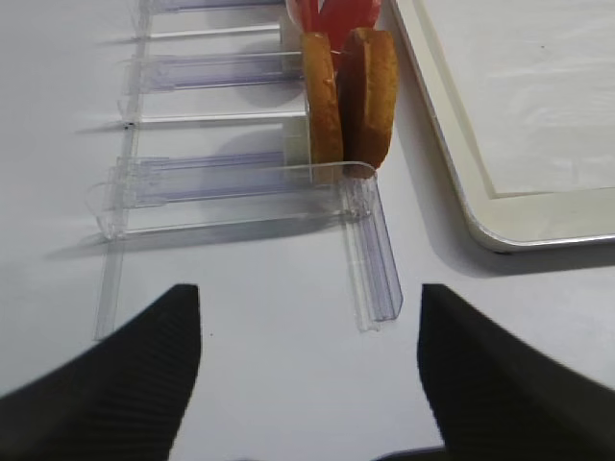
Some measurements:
**For alignment with the red tomato slices at column 332, row 14, how should the TCP move across and up or down in its own frame, in inches? Answer in JSON. Count left and up as positive.**
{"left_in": -0.8, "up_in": 3.0}

**If the hand keeps moving straight where it points, how far until the fingertips are level with the tray at column 452, row 144, in inches? Answer in JSON.**
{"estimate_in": 10.0}

**In which direction and by how much should the end effector translate sideways to align with the tray at column 452, row 144, in inches? Answer in JSON. Use signs: + is left.**
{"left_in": -4.4}

